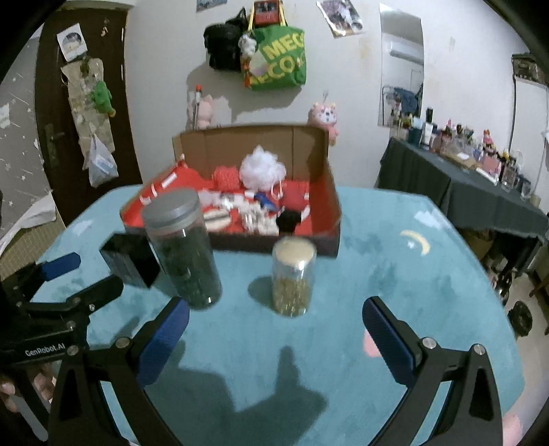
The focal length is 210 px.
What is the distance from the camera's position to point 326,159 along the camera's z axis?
0.404 metres

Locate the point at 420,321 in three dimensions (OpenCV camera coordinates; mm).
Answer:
(177, 101, 197)

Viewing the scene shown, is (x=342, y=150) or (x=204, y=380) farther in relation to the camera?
(x=342, y=150)

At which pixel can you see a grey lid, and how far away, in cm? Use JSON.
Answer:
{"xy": [171, 208], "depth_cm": 15.8}

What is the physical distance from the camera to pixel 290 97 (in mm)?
1016

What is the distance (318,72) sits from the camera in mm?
895

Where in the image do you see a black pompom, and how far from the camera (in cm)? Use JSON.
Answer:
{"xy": [288, 219], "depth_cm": 31.0}

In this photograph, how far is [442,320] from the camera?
0.622 ft

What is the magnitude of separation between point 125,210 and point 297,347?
33.9 centimetres

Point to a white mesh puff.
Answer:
(262, 169)

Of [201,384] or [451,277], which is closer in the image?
[201,384]

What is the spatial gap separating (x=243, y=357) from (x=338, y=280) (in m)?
0.150

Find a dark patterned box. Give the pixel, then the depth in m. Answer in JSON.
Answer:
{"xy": [132, 260], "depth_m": 0.210}

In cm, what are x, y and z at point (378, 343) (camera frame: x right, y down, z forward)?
(5.0, 5.0, 8.2)

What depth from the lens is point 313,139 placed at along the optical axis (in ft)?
1.390

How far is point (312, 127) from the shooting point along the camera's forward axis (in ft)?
1.332

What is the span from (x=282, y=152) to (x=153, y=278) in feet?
1.216

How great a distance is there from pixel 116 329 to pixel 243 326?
0.165 metres

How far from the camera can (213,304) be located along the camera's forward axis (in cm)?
23.1

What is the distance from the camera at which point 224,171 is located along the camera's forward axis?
0.407 m

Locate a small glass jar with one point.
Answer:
(293, 274)
